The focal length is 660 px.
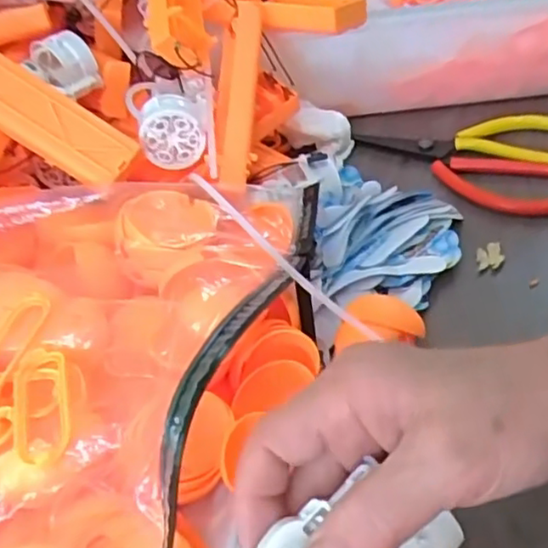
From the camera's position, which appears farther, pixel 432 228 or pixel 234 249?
pixel 432 228

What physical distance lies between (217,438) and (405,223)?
0.169 m

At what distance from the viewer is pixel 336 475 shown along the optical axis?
214 millimetres

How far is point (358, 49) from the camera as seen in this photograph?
40.0 centimetres

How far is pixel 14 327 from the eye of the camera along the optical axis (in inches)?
11.34

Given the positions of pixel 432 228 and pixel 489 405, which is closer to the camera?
pixel 489 405

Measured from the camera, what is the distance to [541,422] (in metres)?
0.184

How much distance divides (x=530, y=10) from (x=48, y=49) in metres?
0.273

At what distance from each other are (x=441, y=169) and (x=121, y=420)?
24.6 centimetres

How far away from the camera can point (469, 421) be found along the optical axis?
182 mm

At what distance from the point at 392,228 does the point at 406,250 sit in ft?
0.060

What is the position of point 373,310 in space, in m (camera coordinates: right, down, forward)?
(0.047, 0.017, 0.309)

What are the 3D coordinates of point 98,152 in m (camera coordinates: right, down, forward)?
(-0.087, -0.061, 0.342)

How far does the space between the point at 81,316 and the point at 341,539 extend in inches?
6.12

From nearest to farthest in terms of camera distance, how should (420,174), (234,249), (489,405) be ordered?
(489,405) < (234,249) < (420,174)

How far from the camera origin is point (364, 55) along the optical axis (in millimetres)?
406

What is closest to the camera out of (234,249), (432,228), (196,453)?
(196,453)

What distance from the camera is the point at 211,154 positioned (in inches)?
13.42

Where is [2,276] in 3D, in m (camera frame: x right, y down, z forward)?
(-0.127, 0.001, 0.329)

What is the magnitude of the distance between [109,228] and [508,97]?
286 mm

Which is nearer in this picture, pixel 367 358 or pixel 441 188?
pixel 367 358

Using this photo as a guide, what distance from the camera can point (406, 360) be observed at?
0.659 ft

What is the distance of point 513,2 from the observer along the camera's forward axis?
0.369 metres
